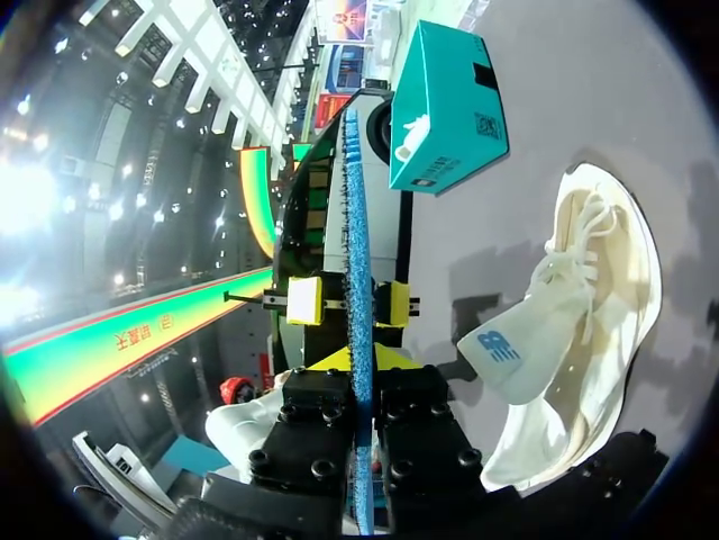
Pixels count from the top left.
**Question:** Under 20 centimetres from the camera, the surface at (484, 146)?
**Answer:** No

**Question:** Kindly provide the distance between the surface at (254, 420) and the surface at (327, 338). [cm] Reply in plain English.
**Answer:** The Euclidean distance from the surface at (254, 420) to the surface at (327, 338) measures 40.0 centimetres.

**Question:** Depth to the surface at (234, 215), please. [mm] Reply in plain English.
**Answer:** Along the camera's viewing axis, the surface at (234, 215) is 5964 millimetres out.

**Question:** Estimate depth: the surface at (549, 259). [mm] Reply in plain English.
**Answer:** The z-distance from the camera to the surface at (549, 259) is 134 millimetres.

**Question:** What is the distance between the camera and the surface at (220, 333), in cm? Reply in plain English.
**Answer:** The estimated depth of the surface at (220, 333) from the camera is 576.6 centimetres.

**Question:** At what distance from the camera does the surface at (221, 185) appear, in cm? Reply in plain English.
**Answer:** The range from the camera to the surface at (221, 185) is 564.8 centimetres.

